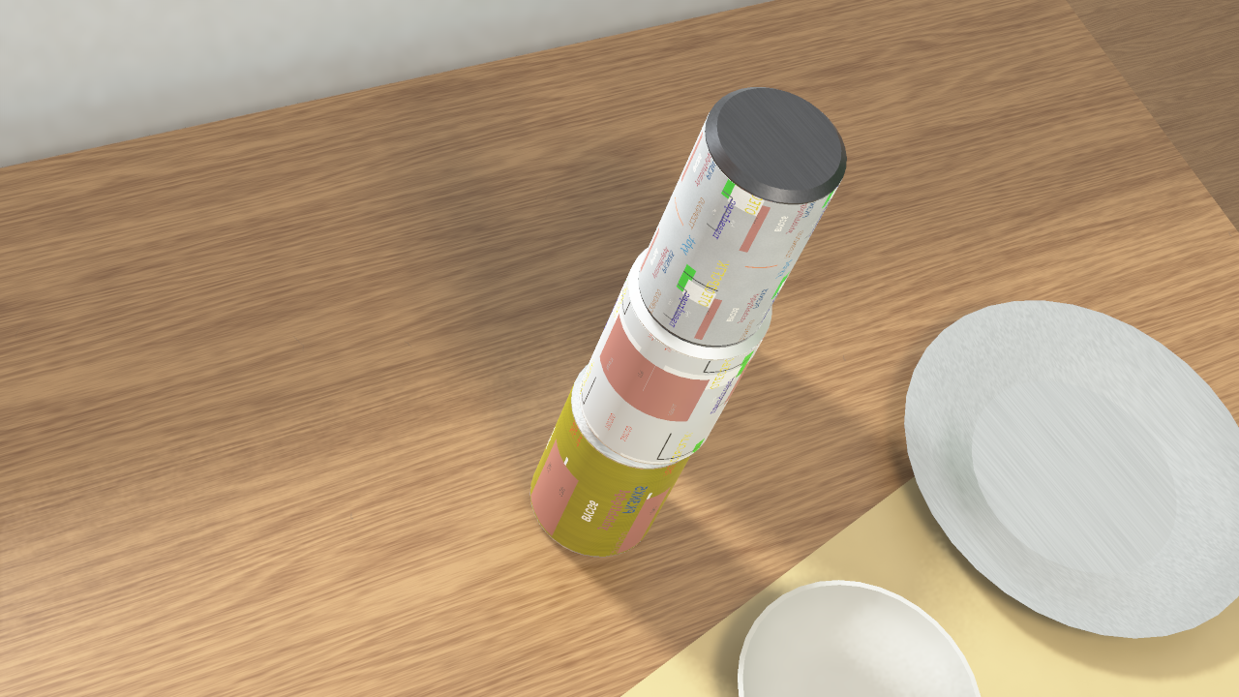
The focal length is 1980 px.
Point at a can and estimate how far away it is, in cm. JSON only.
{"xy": [740, 215], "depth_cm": 87.1}
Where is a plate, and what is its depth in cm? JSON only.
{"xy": [1079, 468], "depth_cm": 125.0}
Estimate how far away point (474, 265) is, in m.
1.224
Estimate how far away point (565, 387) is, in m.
1.191
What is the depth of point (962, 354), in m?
1.262
